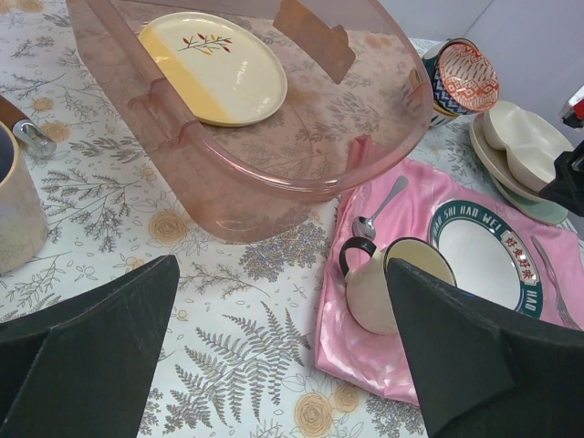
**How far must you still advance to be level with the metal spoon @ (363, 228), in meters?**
0.201 meters

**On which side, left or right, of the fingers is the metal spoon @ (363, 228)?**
right

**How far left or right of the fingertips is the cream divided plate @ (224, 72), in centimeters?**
8.6 centimeters to the left

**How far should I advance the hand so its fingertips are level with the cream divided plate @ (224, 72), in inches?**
15.5 inches

